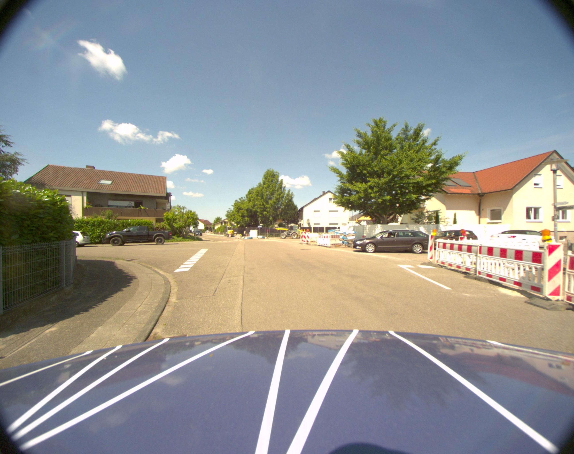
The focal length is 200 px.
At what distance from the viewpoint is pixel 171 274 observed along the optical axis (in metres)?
7.97

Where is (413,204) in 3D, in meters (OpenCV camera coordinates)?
(12.18, -2.35, 19.54)

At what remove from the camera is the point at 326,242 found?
18.3m

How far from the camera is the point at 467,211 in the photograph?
822 inches

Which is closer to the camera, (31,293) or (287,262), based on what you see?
(31,293)

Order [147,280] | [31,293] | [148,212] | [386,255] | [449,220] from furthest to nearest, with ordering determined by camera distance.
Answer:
[148,212] → [449,220] → [386,255] → [147,280] → [31,293]

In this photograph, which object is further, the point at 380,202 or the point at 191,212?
the point at 191,212

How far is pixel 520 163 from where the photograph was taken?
2047 centimetres

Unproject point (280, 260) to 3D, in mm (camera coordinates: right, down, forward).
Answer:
(-410, 1568, 10214)

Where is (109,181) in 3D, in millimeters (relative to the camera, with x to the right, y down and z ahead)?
(-25420, -6858, 28749)

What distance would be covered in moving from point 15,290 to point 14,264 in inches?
21.6

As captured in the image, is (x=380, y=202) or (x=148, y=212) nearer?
(x=380, y=202)

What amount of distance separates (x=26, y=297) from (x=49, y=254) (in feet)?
2.73

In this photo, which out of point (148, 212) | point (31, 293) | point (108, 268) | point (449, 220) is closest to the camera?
point (31, 293)

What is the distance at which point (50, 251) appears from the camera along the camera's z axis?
419cm

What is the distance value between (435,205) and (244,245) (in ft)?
67.6

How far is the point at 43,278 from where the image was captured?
157 inches

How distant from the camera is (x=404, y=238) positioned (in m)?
13.2

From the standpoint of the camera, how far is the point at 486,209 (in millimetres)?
20473

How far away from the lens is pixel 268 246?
56.8 feet

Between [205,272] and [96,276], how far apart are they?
366 cm

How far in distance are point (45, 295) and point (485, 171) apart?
35201 millimetres

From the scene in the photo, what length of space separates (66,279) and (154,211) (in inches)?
1111
